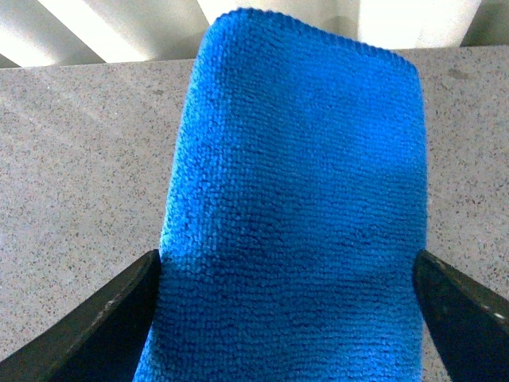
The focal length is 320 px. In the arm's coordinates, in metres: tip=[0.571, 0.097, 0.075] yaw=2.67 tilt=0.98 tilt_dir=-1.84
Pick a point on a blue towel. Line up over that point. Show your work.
Blue towel: at (295, 159)
Where the gripper would land: (281, 262)
Error right in the picture ≈ 0.006 m
Error up in the picture ≈ 0.032 m
Picture right, in the arm's axes = (cos(yaw), sin(yaw)) = (cos(2.67), sin(2.67)) = (-0.891, 0.454)
Picture up, in the arm's axes = (-sin(yaw), cos(yaw)) = (-0.454, -0.891)
Move = error right × picture right + error up × picture up = 0.006 × (-0.891, 0.454) + 0.032 × (-0.454, -0.891) = (-0.020, -0.026) m
Target = tip + move = (0.571, 0.097) + (-0.020, -0.026) = (0.551, 0.071) m
Length of the move = √((-0.020)² + (-0.026)²) = 0.033 m
Lined up before the move (within 0.02 m)? 0.033 ≥ 0.02, so no
